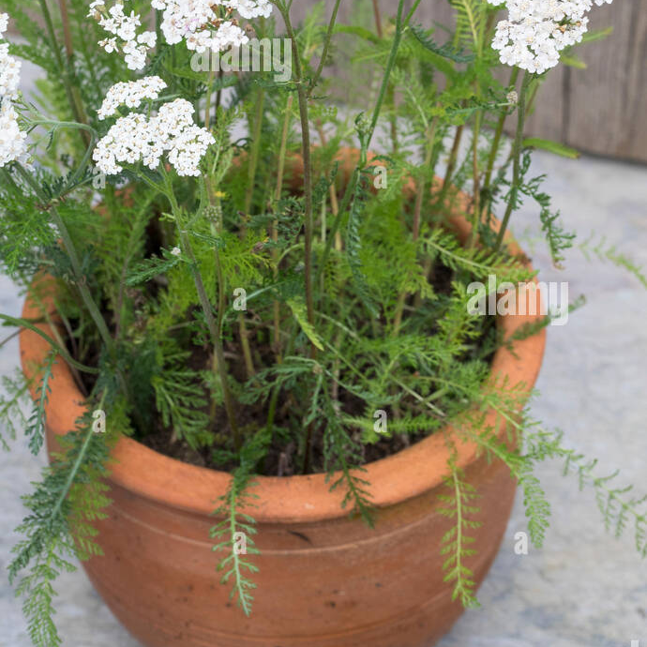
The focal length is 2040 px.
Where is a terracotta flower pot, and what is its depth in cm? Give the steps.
Pixel: (293, 544)
Endpoints: (86, 564), (502, 540)
Size in pixels = √((502 - 86)² + (564 - 540)²) = 417 px
Real size ≈ 21.8 cm
Distance from the camera = focal length · real size / size in pixels = 2040 · 21.8 / 417 = 106.6 cm
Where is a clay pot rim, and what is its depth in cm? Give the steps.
Pixel: (285, 488)
Endpoints: (54, 433), (527, 394)
Size in pixels = √((527 - 54)² + (433 - 394)²) = 475 px
Real size ≈ 24.4 cm
Distance from the camera = focal length · real size / size in pixels = 2040 · 24.4 / 475 = 104.8 cm
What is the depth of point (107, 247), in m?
1.112
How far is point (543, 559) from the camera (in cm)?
126.9
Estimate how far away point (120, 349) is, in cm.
110.0
